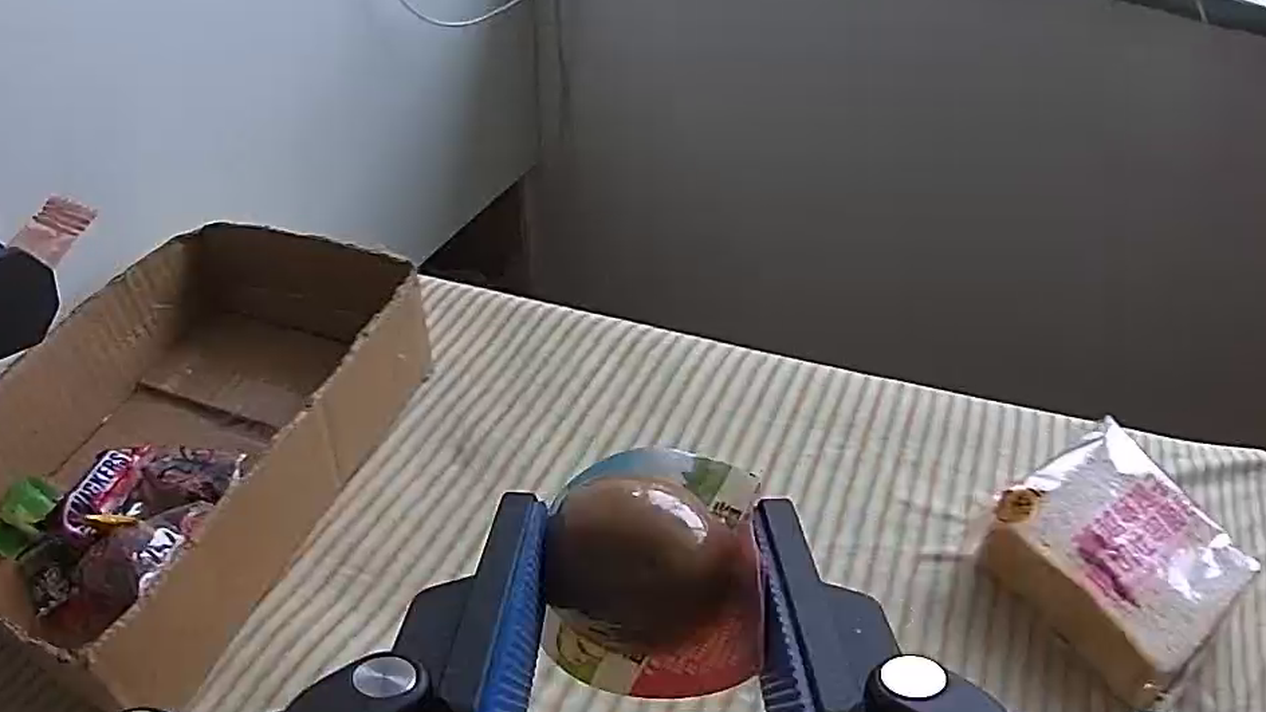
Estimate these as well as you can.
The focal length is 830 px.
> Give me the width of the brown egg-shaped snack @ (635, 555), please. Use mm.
26
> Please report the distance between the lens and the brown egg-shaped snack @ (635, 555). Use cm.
10.0
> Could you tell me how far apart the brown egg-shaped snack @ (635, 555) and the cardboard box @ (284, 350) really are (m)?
0.382
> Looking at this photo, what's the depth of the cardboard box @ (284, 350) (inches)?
16.9
